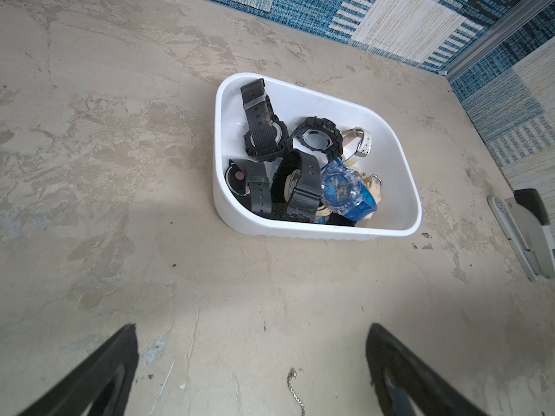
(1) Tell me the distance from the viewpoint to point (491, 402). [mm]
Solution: Roughly 313 millimetres.
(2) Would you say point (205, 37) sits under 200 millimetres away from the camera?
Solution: No.
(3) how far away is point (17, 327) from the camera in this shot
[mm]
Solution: The depth is 144 millimetres.
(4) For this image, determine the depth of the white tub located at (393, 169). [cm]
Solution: The white tub located at (393, 169) sits about 33.0 centimetres away.
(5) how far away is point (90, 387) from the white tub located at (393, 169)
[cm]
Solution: Roughly 35.2 centimetres in a straight line.
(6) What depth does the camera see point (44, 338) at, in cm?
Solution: Looks like 14.9 centimetres.
